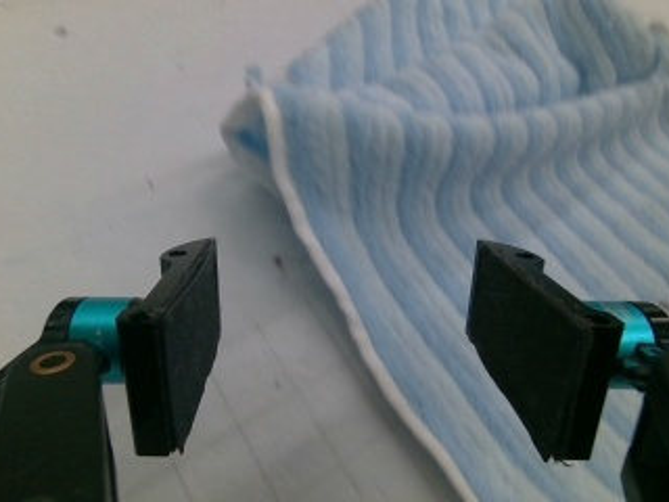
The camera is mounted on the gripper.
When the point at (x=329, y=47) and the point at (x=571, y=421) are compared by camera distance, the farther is the point at (x=329, y=47).
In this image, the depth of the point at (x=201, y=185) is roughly 17.2 cm.
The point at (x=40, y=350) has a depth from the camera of 6.5 cm.
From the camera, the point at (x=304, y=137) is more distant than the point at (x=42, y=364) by 9.4 cm.
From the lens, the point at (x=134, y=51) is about 20.5 cm away.
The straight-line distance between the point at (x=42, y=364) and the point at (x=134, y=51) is 18.8 cm.
